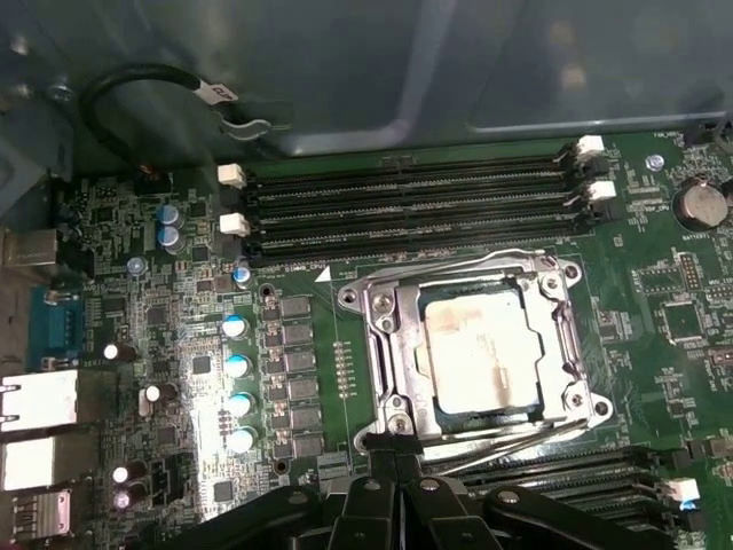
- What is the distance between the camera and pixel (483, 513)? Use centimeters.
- 10.6 cm
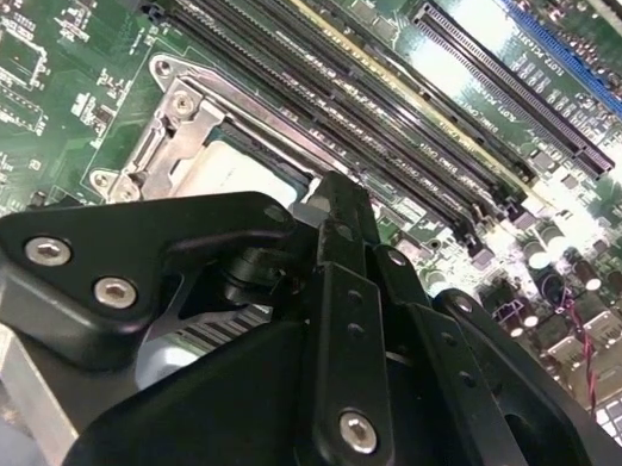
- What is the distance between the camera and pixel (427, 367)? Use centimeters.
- 8.6 cm
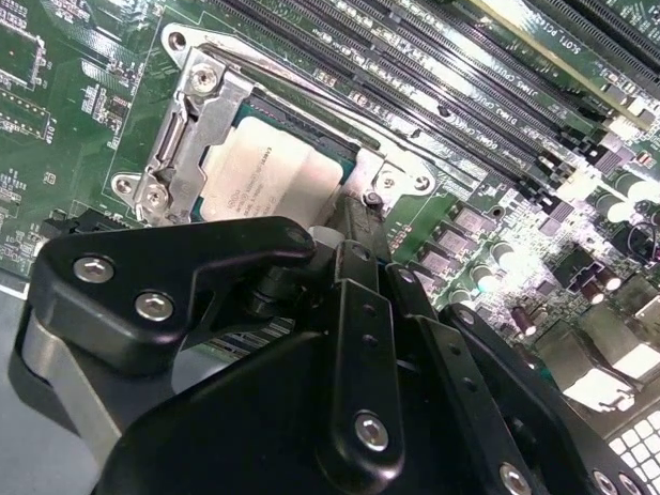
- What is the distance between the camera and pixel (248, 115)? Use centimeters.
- 13.9 cm
